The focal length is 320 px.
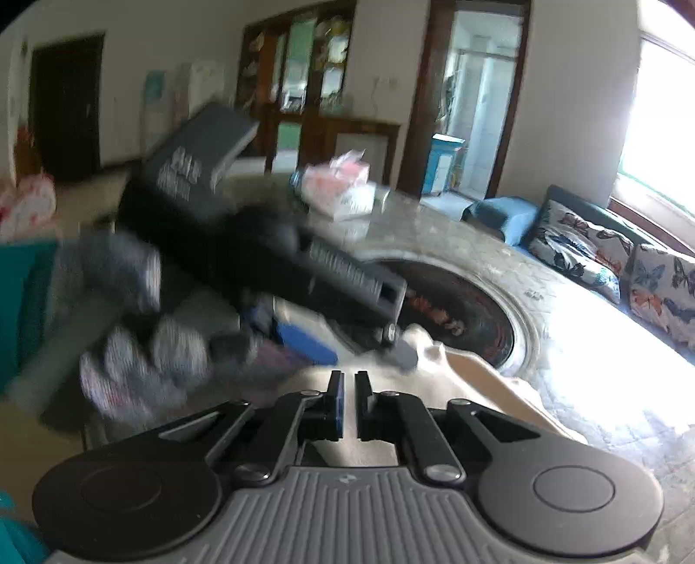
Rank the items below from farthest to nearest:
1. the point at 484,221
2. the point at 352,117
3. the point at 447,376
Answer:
the point at 352,117 → the point at 484,221 → the point at 447,376

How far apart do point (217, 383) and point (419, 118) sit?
258.4 centimetres

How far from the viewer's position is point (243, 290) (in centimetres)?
14.5

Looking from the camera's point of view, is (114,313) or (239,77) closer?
(114,313)

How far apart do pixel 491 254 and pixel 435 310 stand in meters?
0.242

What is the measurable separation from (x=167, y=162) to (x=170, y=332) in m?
0.072

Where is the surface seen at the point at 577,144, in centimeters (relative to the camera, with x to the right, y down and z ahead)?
(142.4, -97.3, 144.3)

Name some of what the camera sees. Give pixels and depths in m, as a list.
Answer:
- garment [486,385]: 0.234 m

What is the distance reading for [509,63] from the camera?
288.5 centimetres

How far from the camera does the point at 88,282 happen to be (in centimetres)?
10.3

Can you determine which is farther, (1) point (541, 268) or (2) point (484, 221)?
(2) point (484, 221)

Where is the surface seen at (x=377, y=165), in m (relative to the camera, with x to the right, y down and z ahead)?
(0.252, -1.141, 2.530)

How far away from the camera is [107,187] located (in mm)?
2766

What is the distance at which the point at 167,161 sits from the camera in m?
0.112

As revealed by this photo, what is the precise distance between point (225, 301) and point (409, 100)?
2.635 m

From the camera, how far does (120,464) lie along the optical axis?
0.163ft

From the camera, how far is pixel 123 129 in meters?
2.977

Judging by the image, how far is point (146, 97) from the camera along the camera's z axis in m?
2.921
